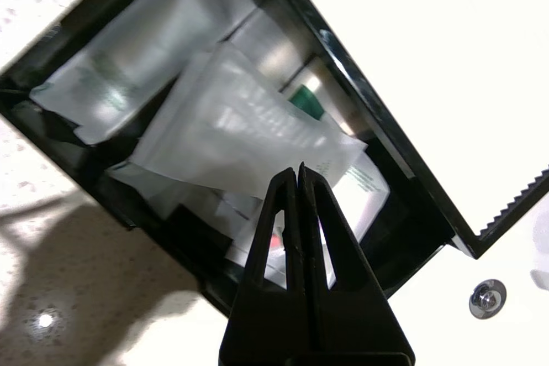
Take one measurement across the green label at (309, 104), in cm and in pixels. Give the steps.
Real size: about 1.8 cm
Endpoints: (295, 92), (322, 114)
Size in pixels = sqrt((322 - 295)^2 + (114 - 92)^2) = 35 px
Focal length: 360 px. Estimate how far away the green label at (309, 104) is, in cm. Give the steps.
Distance = focal length * real size / size in pixels = 360 * 1.8 / 35 = 18.5 cm
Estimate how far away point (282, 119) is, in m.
0.170
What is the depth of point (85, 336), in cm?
22.2
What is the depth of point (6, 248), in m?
0.202
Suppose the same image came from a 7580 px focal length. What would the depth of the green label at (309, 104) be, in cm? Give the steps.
Distance = focal length * real size / size in pixels = 7580 * 1.8 / 35 = 389.8 cm
